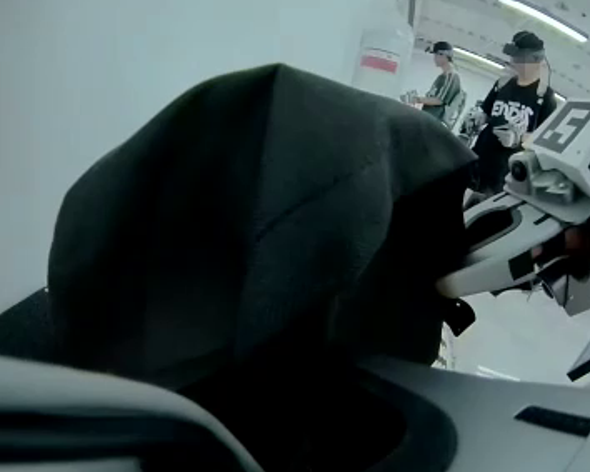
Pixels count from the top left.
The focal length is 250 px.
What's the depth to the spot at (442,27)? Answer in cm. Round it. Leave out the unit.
362
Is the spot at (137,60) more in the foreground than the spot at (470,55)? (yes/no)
Yes
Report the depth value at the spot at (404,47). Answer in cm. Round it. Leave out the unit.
104
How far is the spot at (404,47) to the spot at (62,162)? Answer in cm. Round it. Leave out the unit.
146
